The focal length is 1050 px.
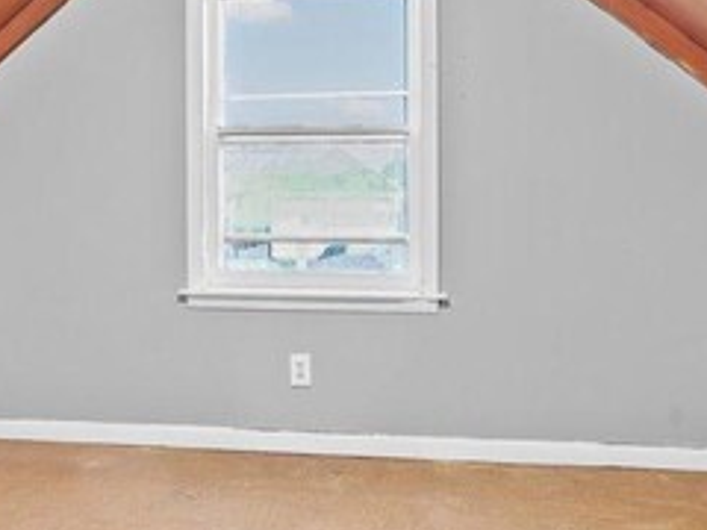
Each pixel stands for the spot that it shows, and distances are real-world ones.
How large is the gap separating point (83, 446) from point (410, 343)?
129 cm

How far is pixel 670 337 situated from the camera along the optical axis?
3.82 meters

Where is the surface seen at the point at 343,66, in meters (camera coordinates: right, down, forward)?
(-0.04, -0.75, 3.88)

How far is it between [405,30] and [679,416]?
1.68m

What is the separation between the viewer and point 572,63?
373 centimetres

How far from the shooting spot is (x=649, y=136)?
12.3ft

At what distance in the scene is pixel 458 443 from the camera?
3.89 meters

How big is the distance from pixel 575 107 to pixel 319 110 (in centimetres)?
92

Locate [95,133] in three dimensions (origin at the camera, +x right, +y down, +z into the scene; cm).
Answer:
(-98, -50, 387)

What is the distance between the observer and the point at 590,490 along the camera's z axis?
361cm

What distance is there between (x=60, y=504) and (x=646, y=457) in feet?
6.65

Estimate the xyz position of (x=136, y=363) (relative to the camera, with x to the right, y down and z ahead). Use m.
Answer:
(-0.83, 0.37, 3.96)

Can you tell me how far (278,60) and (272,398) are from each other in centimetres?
127

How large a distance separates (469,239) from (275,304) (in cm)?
75

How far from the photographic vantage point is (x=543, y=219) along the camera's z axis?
3.80 meters

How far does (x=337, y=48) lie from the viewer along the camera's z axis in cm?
388

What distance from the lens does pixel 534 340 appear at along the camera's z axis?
3.85 meters

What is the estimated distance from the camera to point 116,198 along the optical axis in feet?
12.8
